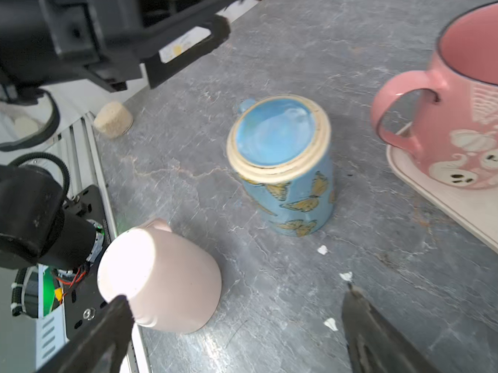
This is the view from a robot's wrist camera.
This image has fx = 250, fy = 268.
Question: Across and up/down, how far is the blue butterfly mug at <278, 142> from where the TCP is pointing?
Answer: Right by 0.035 m, up by 0.017 m.

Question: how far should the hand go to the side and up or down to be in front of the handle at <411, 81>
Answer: Right by 0.128 m, up by 0.058 m.

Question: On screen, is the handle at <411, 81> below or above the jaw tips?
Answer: Above.

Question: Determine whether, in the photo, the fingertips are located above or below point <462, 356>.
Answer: Above.

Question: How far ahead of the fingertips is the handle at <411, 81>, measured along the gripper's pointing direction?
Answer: 0.123 m.

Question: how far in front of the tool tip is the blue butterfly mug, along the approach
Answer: 0.116 m.

